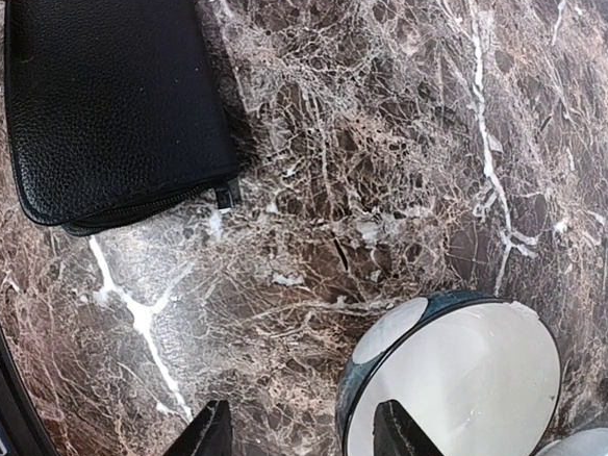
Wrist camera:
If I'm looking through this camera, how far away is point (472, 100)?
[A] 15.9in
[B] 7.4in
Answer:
B
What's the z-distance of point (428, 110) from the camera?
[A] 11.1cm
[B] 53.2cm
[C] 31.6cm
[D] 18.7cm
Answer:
D
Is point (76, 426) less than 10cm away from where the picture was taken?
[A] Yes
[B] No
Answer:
B
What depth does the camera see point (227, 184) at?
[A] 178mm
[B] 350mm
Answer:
A
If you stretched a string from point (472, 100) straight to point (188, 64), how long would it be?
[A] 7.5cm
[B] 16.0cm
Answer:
B
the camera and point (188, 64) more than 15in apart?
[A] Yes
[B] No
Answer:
B
